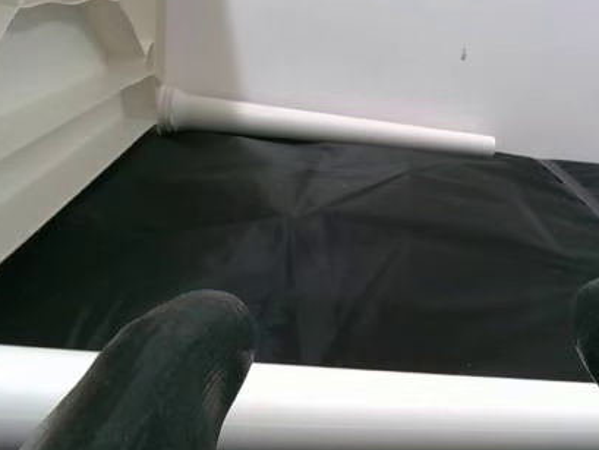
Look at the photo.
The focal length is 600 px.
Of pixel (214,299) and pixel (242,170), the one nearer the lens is pixel (214,299).
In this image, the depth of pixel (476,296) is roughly 33.2 cm.
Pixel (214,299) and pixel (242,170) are 43.4 cm apart.
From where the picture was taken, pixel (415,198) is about 48.8 cm away.
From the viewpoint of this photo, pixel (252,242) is 37.8 cm away.
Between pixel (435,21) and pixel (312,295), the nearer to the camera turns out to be pixel (312,295).
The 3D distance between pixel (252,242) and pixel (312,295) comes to 7.4 cm.
